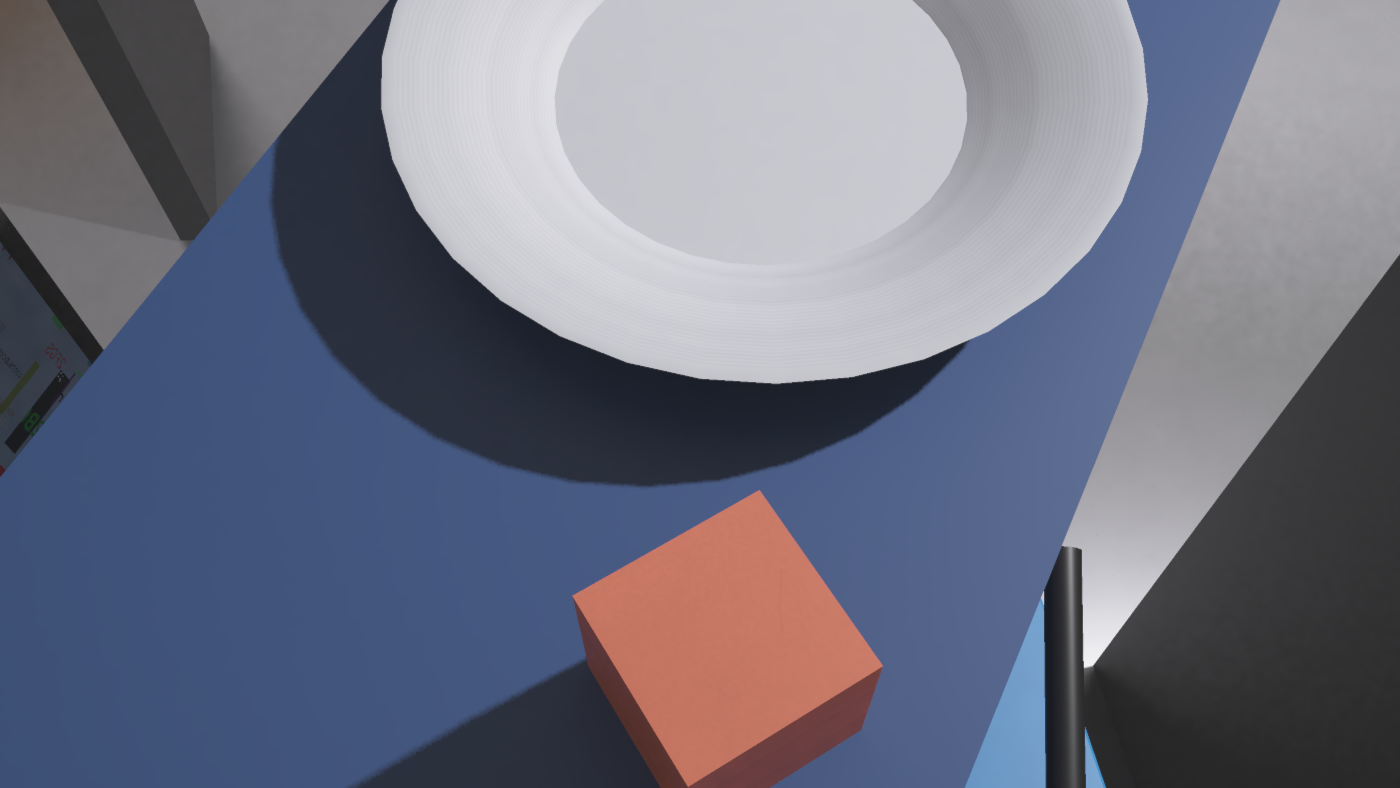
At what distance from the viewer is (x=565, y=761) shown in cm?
24.0

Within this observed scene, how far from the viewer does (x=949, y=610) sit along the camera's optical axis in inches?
9.96

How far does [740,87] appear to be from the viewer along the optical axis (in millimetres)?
307

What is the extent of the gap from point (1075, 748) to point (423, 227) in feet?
1.941

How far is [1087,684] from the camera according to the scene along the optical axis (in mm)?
1839

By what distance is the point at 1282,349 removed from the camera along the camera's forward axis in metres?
2.085

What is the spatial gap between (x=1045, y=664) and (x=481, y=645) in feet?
1.980

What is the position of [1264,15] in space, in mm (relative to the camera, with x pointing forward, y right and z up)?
(322, 129, 86)

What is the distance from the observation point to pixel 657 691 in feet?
0.691

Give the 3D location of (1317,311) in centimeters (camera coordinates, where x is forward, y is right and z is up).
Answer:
(211.7, 92.5, 12.4)

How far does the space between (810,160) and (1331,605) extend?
108.3 cm

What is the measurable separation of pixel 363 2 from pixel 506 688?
236.6 centimetres

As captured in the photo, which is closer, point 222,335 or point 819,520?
point 819,520

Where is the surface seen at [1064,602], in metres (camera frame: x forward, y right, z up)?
(0.798, 0.206, -0.118)

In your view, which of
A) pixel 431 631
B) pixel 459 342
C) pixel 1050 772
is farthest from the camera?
pixel 1050 772

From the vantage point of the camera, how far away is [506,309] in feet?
0.933

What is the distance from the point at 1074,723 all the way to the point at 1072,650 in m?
0.040

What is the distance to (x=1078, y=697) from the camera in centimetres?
78.2

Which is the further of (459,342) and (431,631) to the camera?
(459,342)

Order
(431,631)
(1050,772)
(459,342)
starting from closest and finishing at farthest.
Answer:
(431,631), (459,342), (1050,772)

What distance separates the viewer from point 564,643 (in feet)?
0.821

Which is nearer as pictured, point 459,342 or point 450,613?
point 450,613

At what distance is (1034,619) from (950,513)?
689mm
